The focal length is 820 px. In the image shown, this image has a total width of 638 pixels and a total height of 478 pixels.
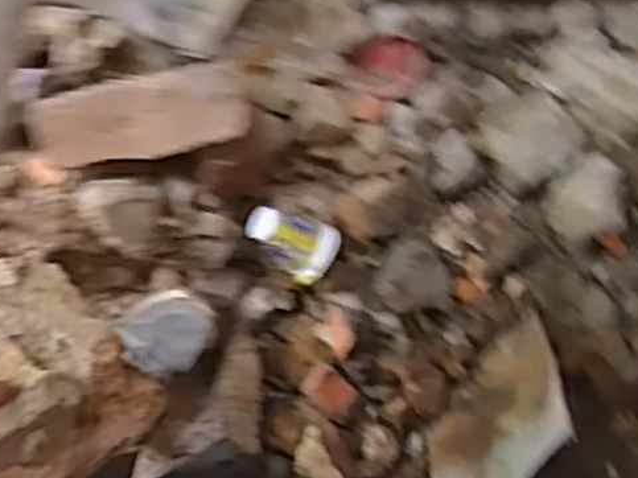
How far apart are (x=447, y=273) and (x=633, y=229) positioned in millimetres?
237

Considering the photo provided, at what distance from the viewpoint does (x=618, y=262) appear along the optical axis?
39.39 inches

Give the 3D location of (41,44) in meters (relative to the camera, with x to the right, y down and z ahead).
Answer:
(-0.290, -0.204, 0.878)

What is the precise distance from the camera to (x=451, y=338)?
42.41 inches

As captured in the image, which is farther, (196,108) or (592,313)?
(592,313)

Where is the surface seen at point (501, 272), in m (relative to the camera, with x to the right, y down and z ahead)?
(0.230, 0.042, 1.031)

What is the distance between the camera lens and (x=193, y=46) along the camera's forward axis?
90.3cm

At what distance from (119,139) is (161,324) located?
28.7 cm

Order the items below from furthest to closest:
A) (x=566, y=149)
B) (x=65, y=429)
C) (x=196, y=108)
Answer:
1. (x=566, y=149)
2. (x=196, y=108)
3. (x=65, y=429)

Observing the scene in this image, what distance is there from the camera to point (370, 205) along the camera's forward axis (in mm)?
1006

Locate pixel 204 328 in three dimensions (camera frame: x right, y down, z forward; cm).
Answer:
(-14.5, 11.3, 104.5)

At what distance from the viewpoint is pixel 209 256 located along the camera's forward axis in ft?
3.228

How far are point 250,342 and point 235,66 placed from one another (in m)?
0.375

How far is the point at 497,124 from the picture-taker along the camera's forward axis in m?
0.989

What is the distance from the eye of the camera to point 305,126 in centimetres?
95.9

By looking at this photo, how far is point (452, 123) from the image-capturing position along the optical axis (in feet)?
3.297

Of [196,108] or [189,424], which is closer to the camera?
[196,108]

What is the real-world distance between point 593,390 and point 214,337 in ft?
1.628

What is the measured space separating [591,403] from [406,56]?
0.493 meters

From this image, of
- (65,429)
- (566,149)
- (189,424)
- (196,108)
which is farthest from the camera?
(189,424)

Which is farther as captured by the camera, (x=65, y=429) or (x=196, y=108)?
(x=196, y=108)

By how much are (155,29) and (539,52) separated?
0.466 metres

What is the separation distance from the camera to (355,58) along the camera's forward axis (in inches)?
37.12
